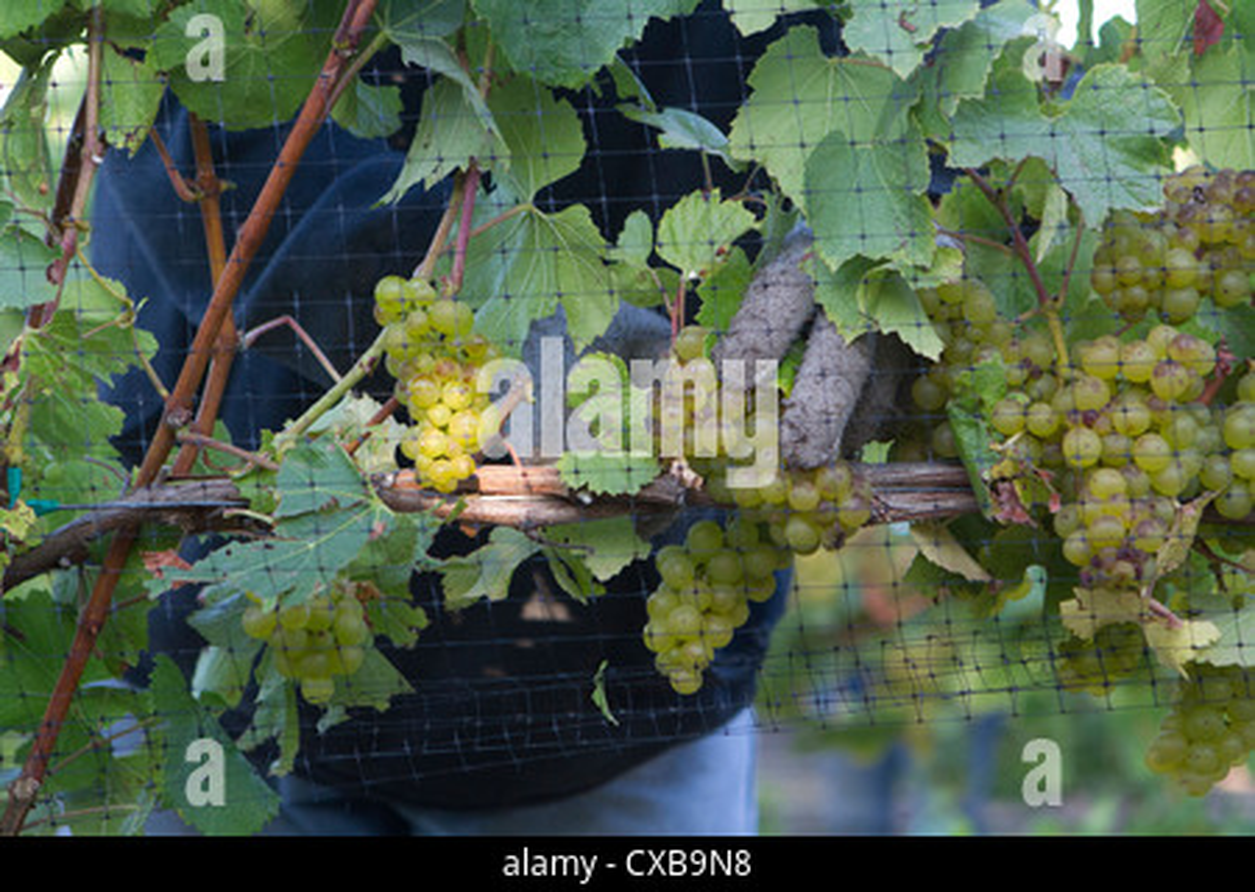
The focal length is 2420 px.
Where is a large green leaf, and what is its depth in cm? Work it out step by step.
Position in the image: (1075, 135)
Opposite edges: (955, 118), (1167, 149)
Apparent span = √((1167 − 955)² + (149 − 118)²) = 214 px
Actual span ≈ 7.7 cm
Distance from the camera = focal length × actual span ÷ apparent span = 2420 × 7.7 ÷ 214 = 87.1 cm
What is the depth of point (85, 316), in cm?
94.5
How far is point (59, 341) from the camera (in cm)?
93.7
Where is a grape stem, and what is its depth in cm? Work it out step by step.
Position in the image: (299, 333)
Opposite edges: (257, 327), (338, 372)
Apparent span = √((338 − 257)² + (372 − 327)²) = 93 px
Actual span ≈ 3.5 cm
Distance from the camera = focal length × actual span ÷ apparent span = 2420 × 3.5 ÷ 93 = 91.1 cm
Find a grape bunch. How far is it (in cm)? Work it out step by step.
Position in the image: (751, 531)
Opposite edges: (698, 689), (706, 333)
Apparent span = √((706 − 698)² + (689 − 333)²) = 356 px
Actual span ≈ 13.3 cm
Distance from the camera = focal length × actual span ÷ apparent span = 2420 × 13.3 ÷ 356 = 90.4 cm
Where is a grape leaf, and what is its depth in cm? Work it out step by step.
Position in the image: (291, 556)
Opposite edges: (163, 586), (391, 522)
Apparent span = √((391 − 163)² + (586 − 522)²) = 237 px
Actual span ≈ 8.5 cm
Distance from the camera = focal length × actual span ÷ apparent span = 2420 × 8.5 ÷ 237 = 86.8 cm
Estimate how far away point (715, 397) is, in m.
0.87
